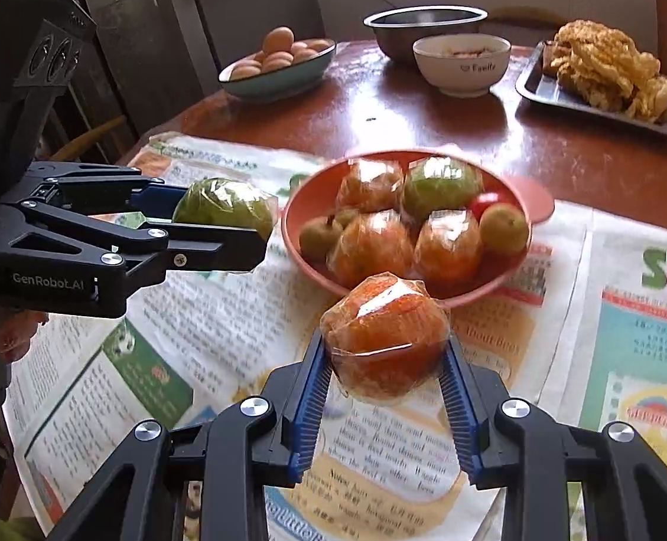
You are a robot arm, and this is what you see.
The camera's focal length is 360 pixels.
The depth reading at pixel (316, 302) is 213 mm.
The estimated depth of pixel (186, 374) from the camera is 201 mm.
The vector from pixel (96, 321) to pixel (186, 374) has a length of 121 mm.
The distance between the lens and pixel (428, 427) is 149 mm.
